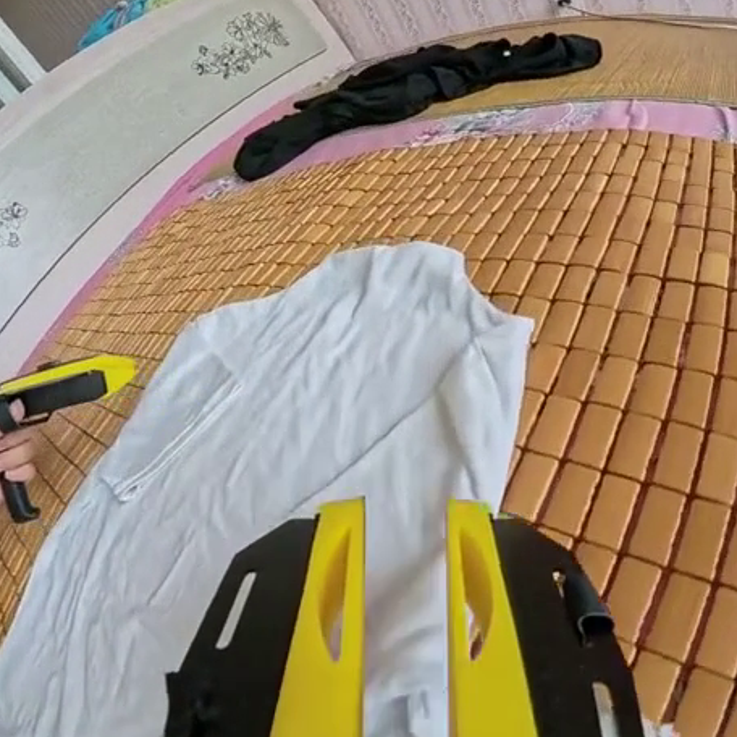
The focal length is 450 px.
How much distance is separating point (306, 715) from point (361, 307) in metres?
0.340

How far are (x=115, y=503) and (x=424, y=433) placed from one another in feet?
0.947

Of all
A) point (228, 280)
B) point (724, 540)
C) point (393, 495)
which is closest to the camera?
point (724, 540)

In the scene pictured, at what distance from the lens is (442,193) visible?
1.567 ft

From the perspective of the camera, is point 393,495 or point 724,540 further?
point 393,495

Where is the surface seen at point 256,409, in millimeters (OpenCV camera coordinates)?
(-89, 30, 354)

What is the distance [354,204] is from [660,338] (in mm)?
407

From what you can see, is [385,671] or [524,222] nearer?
[385,671]

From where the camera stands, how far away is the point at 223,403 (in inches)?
15.02

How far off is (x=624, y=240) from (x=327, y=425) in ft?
0.848

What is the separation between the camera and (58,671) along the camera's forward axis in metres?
0.268

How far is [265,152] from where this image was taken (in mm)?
857

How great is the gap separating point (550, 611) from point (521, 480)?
0.156 m

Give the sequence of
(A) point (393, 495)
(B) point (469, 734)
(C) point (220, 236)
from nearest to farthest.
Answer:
(B) point (469, 734) < (A) point (393, 495) < (C) point (220, 236)

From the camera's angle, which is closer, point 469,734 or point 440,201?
point 469,734

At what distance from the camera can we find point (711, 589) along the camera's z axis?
0.139 meters

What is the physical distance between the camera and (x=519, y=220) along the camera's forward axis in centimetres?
37.5

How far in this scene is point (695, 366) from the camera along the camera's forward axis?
0.704ft

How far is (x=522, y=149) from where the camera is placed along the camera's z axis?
48.4 cm

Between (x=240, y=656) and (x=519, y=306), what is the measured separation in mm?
286

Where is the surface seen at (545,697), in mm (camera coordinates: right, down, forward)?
(27, 49, 53)

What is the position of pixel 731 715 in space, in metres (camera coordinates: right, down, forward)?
(0.141, 0.122, 0.101)

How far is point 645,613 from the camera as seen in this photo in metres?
0.147
